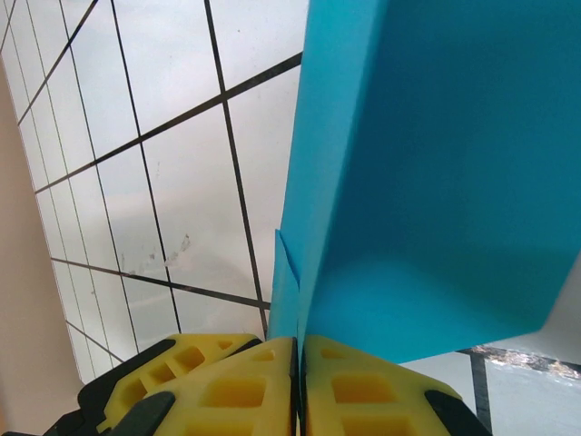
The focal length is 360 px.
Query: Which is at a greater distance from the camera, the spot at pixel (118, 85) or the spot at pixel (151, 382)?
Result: The spot at pixel (118, 85)
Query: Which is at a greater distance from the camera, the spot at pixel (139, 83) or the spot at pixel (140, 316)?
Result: The spot at pixel (140, 316)
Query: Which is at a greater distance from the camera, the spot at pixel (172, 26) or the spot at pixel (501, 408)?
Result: The spot at pixel (172, 26)
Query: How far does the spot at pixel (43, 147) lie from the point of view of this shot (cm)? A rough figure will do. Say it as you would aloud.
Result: Forty-four centimetres
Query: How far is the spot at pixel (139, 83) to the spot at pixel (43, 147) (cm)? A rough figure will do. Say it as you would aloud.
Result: Thirty-one centimetres
